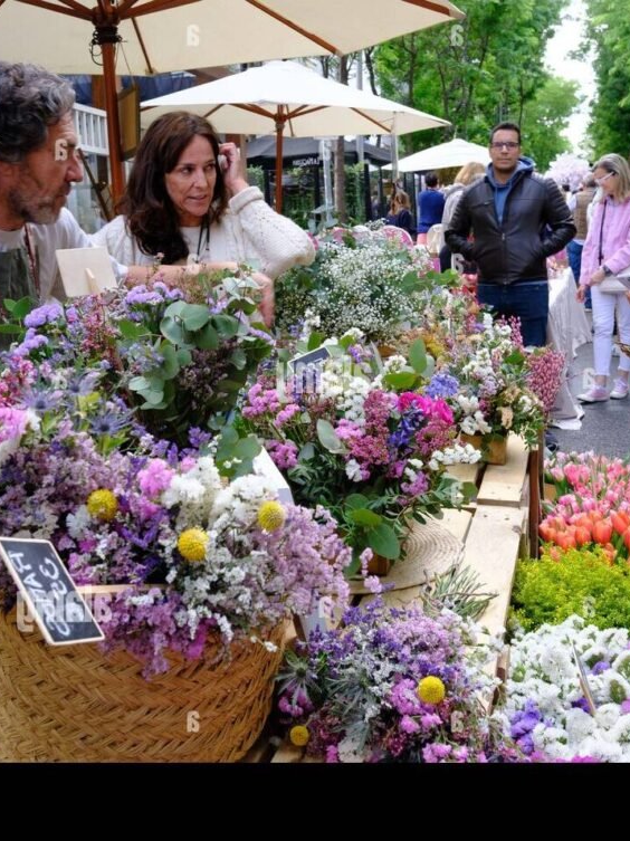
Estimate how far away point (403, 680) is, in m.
1.69
